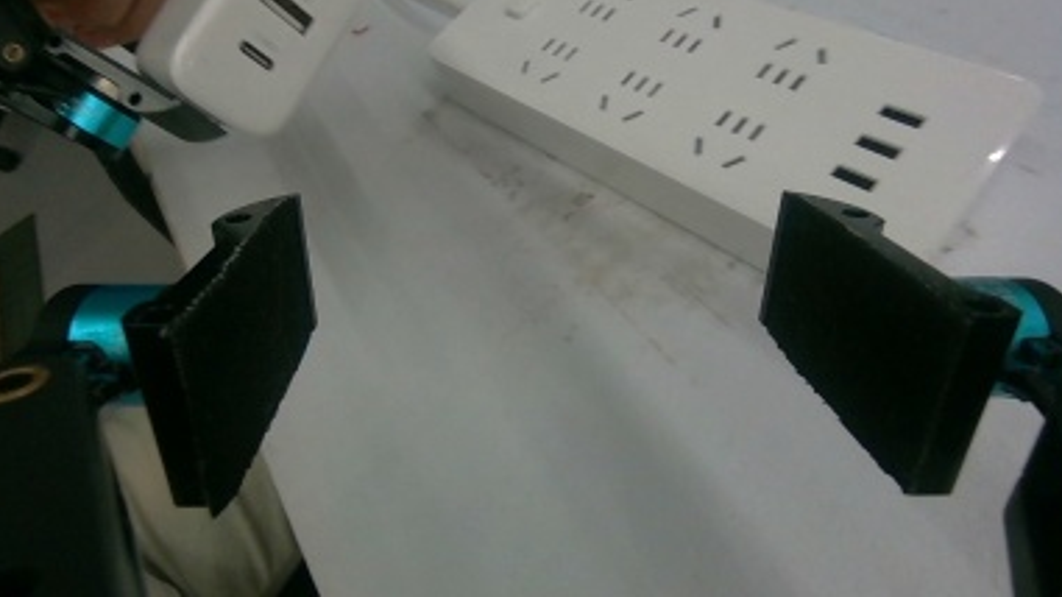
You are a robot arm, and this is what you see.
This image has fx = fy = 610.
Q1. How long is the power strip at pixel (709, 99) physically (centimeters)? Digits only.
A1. 21.2

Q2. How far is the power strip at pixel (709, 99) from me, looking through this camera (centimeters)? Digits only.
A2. 21.9

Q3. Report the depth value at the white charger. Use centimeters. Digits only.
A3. 13.1

